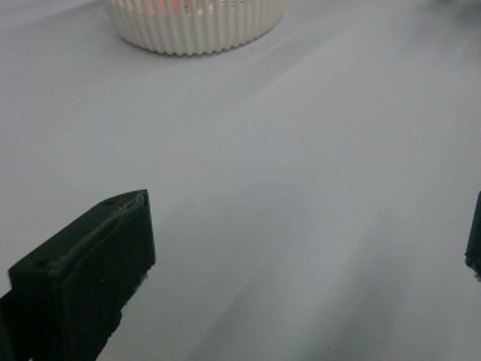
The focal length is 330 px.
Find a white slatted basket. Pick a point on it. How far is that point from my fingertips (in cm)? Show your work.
Where the fingertips would meet: at (309, 202), depth ≈ 11.4 cm
White slatted basket: at (172, 26), depth ≈ 21.9 cm
Ahead = object depth - fingertip depth = 21.9 - 11.4 = 10.5 cm
Right of the fingertips ≈ -8.3 cm
Down from the fingertips ≈ -11.2 cm
Total distance = sqrt(ahead^2 + right^2 + down^2) = sqrt(10.5^2 + (-8.3)^2 + (-11.2)^2) = 17.5 cm
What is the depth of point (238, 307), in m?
0.131
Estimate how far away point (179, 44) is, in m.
0.230
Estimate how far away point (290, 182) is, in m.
0.173
